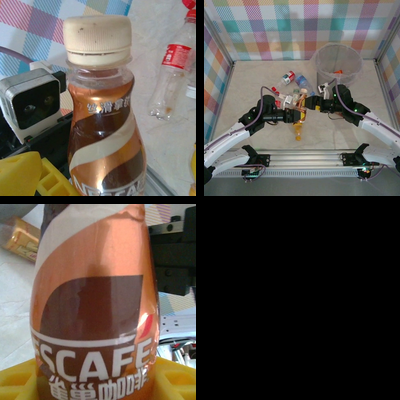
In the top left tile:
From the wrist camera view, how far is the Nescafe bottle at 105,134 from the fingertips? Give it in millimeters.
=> 17
